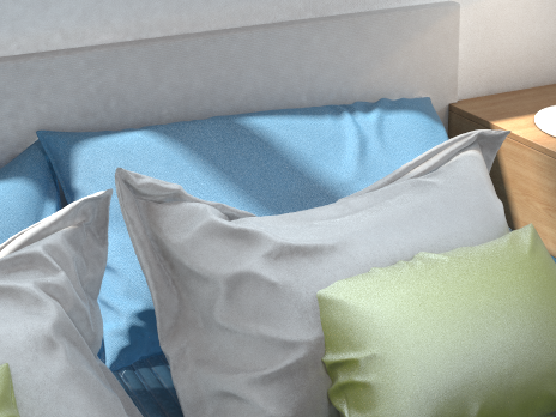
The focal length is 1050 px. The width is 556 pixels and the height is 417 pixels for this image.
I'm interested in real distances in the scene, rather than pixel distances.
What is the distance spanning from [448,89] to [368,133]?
36 cm

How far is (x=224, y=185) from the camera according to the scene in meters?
1.92

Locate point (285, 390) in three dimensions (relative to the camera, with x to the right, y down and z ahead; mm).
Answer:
(10, 252, 1567)

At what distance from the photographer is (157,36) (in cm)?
204

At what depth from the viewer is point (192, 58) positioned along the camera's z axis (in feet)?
6.73

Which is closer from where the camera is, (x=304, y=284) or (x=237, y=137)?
(x=304, y=284)

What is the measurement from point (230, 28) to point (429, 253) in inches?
26.9

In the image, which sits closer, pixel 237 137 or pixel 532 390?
pixel 532 390

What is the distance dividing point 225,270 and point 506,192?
0.88 m

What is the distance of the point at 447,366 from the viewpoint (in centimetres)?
153

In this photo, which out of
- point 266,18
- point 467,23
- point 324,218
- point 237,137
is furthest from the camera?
point 467,23

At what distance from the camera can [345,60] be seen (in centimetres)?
222

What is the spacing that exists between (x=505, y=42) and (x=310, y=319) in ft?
3.69

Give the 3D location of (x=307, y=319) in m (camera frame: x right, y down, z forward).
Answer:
(0.04, 0.16, 1.60)

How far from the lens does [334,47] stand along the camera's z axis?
2.20m

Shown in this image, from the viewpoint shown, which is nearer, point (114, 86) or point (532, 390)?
point (532, 390)

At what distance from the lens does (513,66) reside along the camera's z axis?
98.0 inches

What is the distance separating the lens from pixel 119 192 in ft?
5.36

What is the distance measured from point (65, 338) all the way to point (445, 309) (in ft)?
1.79

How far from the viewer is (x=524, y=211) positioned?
2.24m

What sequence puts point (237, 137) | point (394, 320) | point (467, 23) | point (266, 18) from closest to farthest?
point (394, 320) < point (237, 137) < point (266, 18) < point (467, 23)

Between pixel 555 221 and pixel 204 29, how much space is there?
2.62ft

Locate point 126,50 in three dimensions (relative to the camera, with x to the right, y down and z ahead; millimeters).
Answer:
(-291, -299, 1980)
